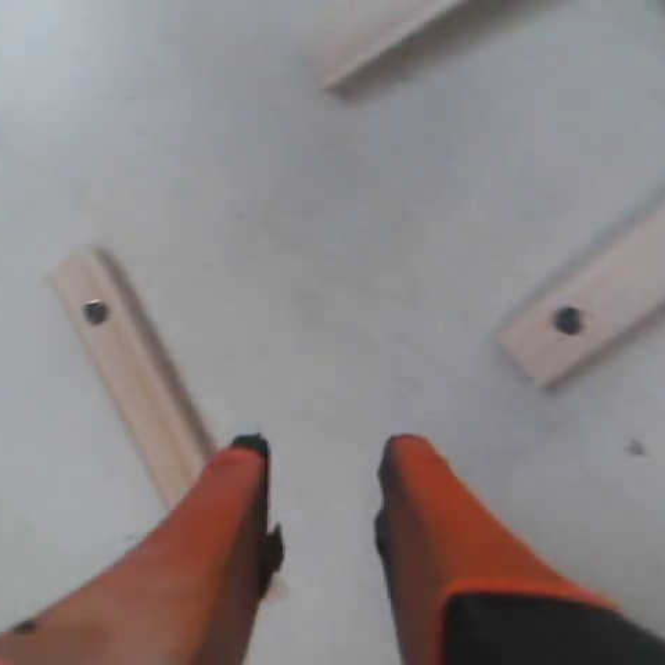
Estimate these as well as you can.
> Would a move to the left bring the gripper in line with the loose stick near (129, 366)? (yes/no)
Yes.
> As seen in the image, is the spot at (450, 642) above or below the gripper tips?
Below.
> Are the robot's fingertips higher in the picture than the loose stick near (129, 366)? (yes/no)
No.
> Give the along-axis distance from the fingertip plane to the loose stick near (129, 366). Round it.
About 9 centimeters.
